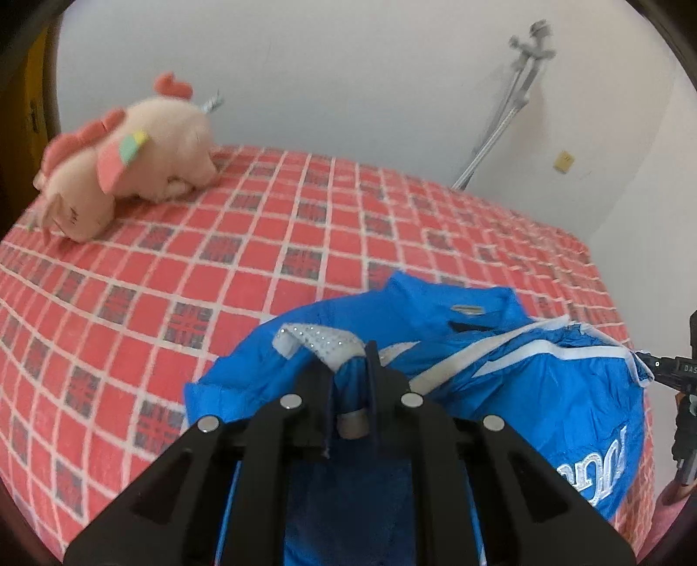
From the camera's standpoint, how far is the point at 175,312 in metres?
0.21

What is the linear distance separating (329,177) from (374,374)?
40.4 cm

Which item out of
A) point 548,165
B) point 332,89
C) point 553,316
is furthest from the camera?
point 548,165

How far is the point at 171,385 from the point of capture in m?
0.17

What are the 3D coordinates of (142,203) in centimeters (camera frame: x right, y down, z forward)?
(-30.7, -12.2, 29.2)

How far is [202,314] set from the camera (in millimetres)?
221

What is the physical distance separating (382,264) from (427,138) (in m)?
0.67

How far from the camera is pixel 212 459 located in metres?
0.05

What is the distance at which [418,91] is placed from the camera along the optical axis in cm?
64.1

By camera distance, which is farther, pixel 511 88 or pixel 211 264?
pixel 511 88

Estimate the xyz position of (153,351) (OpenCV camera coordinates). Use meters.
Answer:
(-0.174, 0.057, 0.184)

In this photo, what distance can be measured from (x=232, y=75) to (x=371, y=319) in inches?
34.26

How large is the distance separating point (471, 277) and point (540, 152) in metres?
0.86

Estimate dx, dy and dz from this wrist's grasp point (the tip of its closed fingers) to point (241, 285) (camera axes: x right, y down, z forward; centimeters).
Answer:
(-10.9, -3.5, 12.2)

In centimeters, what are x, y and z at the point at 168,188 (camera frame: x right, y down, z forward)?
(-26.1, -14.1, 30.0)

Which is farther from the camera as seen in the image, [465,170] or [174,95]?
[465,170]

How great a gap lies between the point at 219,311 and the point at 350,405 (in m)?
0.18

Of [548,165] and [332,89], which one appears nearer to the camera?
[332,89]

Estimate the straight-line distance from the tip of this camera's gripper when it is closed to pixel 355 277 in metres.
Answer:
0.17

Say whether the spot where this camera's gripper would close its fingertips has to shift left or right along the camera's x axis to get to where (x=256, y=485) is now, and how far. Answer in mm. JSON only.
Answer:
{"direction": "left", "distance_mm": 21}

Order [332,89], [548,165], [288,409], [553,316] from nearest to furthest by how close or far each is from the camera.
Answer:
[288,409]
[553,316]
[332,89]
[548,165]

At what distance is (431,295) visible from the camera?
28.5cm

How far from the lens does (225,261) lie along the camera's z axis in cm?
26.6

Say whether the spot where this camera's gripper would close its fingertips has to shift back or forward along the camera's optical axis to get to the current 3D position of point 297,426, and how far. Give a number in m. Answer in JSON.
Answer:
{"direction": "back", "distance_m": 0.062}

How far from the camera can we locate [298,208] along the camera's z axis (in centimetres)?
35.3

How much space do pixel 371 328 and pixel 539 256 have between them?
44.7 cm

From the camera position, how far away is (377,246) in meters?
0.34
